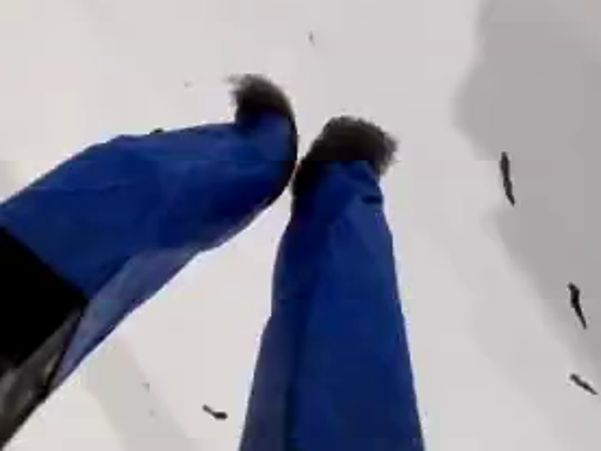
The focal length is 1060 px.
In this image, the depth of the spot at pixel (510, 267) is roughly 21.8 centimeters.
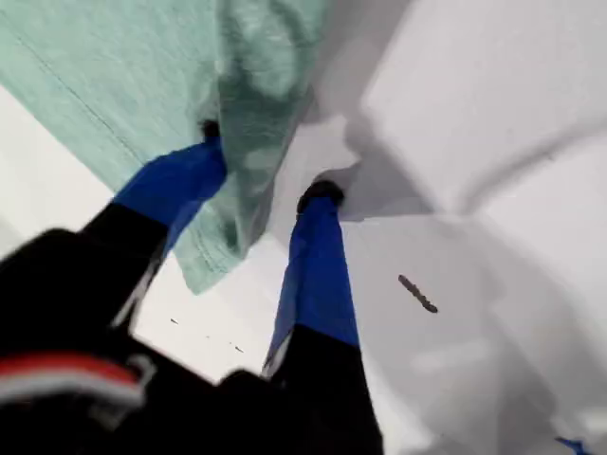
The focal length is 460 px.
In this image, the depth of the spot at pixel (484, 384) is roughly 15.1 centimeters.
